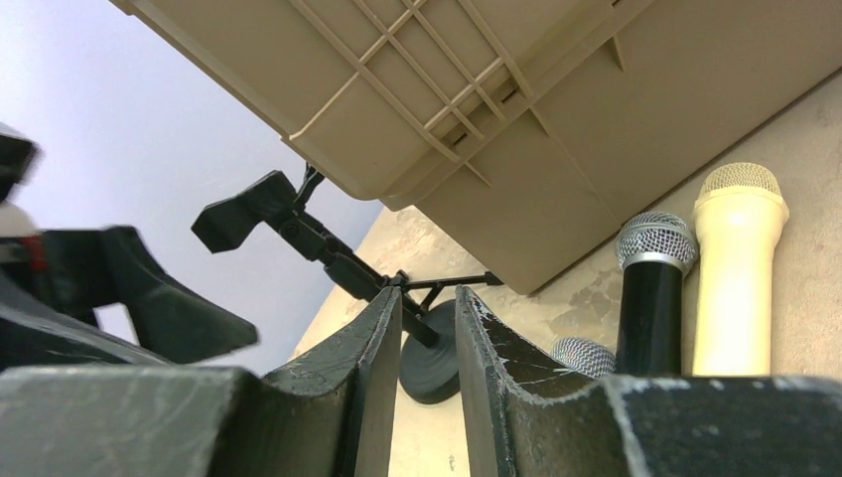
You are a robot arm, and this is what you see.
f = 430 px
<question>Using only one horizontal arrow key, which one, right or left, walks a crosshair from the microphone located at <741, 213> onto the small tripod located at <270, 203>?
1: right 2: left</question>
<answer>2</answer>
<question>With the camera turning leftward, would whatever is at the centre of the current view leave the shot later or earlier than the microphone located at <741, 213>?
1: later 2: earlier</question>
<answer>1</answer>
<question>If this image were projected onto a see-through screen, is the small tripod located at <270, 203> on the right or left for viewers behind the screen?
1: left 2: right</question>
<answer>2</answer>
